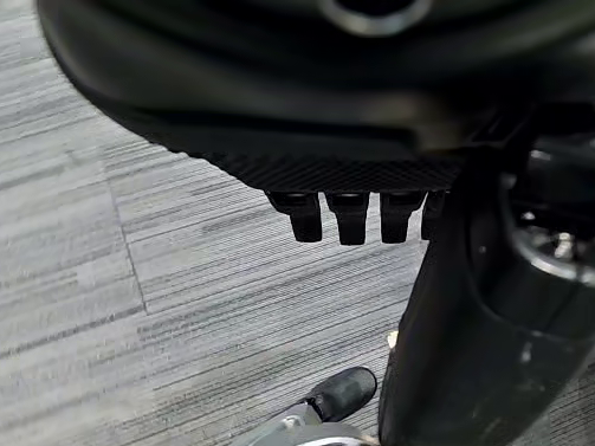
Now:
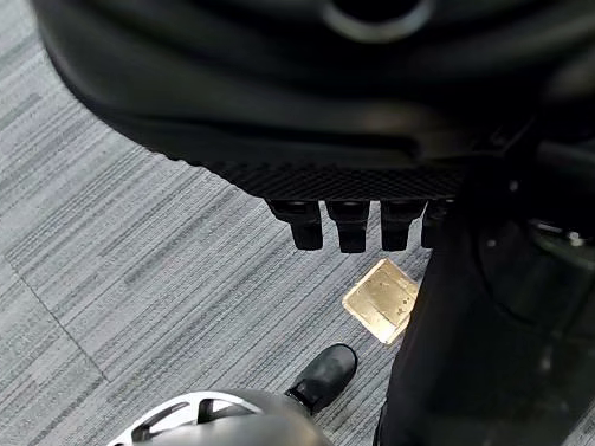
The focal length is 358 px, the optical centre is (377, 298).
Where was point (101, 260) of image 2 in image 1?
[189, 198]
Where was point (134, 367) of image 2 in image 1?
[175, 311]
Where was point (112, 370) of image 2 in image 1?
[154, 305]
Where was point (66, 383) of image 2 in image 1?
[106, 297]
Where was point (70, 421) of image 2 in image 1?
[93, 334]
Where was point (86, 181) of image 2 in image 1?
hidden
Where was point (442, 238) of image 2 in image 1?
on the gripper
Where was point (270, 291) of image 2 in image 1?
[329, 297]
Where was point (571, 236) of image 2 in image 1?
on the gripper
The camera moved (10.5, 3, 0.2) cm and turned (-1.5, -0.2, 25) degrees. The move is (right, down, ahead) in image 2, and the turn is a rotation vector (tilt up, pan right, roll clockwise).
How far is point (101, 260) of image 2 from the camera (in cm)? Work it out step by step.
Match in image 1: (189, 198)
Lens distortion: small
Without the rotation = (189, 198) rotated by (1.5, 0.2, -25) degrees = (163, 277)
Disparity in x = 163 − 101 = 62 px
Pixels from centre = 163 − 377 = -214 px
Depth = (focal length × move right − pixels from centre × move ahead) ÷ disparity = (358 × 10.5 − (-214) × 0.2) ÷ 62 = (3759 − (-42.8)) ÷ 62 = 3801.8 ÷ 62 = 61.3 cm
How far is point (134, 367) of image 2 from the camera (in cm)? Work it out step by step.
Match in image 1: (175, 311)
Lens distortion: small
Without the rotation = (175, 311) rotated by (1.5, 0.2, -25) degrees = (200, 385)
Disparity in x = 200 − 134 = 66 px
Pixels from centre = 200 − 377 = -177 px
Depth = (focal length × move right − pixels from centre × move ahead) ÷ disparity = (358 × 10.5 − (-177) × 0.2) ÷ 66 = (3759 − (-35.4)) ÷ 66 = 3794.4 ÷ 66 = 57.5 cm
